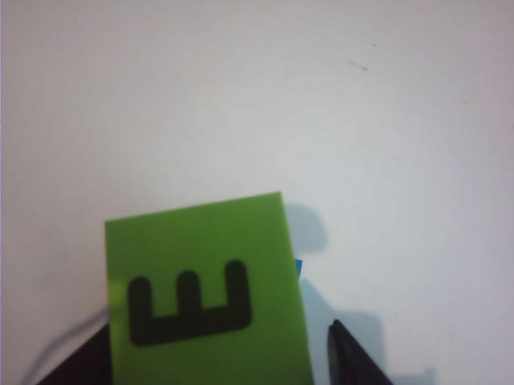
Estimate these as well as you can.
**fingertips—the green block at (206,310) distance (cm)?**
0.9 cm

